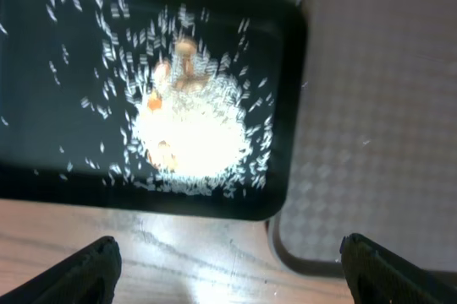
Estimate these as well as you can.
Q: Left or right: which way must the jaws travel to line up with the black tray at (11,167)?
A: Left
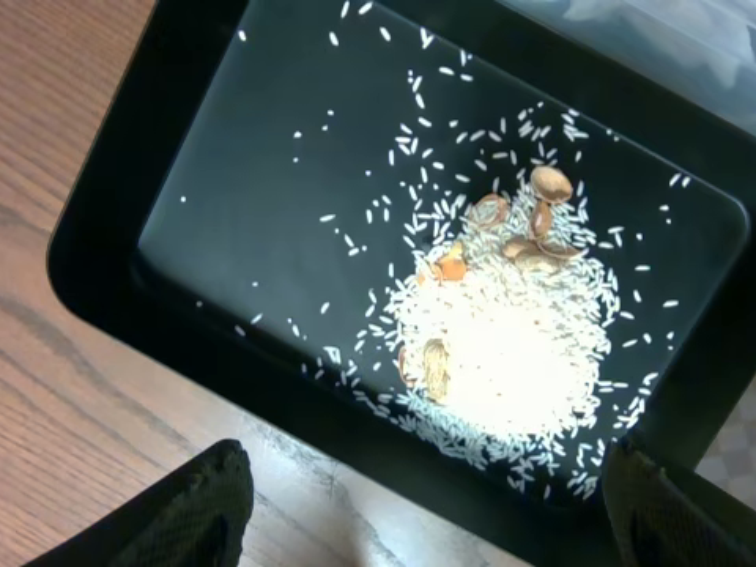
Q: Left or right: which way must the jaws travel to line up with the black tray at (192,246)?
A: Left
